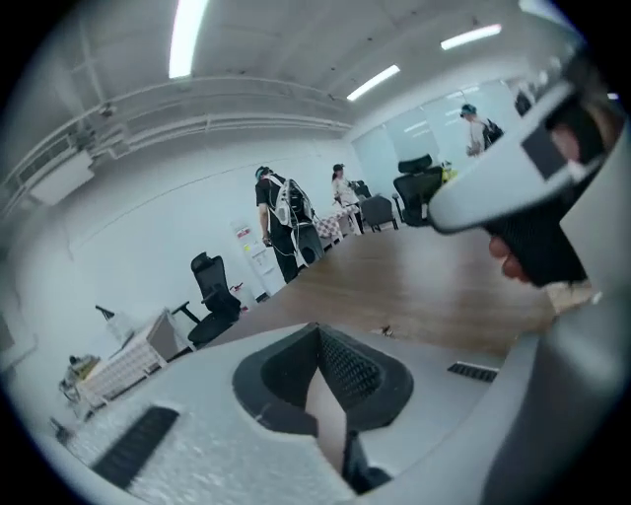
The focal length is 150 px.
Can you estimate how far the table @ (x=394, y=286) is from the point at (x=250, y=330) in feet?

Approximately 1.5 feet

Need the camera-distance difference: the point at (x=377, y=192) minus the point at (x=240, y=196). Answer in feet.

Approximately 6.0 feet

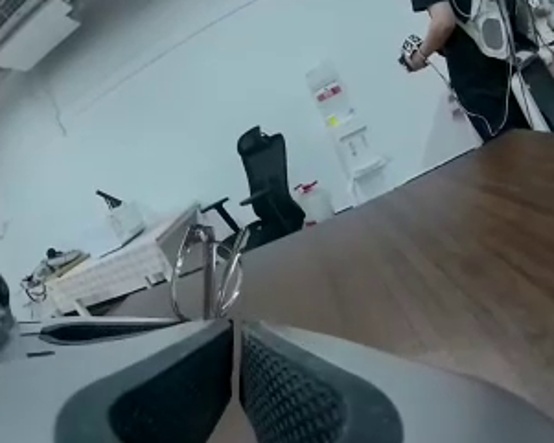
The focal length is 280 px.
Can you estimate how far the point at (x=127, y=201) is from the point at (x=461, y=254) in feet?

Approximately 9.2 feet

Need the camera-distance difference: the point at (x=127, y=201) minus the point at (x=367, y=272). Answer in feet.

Approximately 6.9 feet

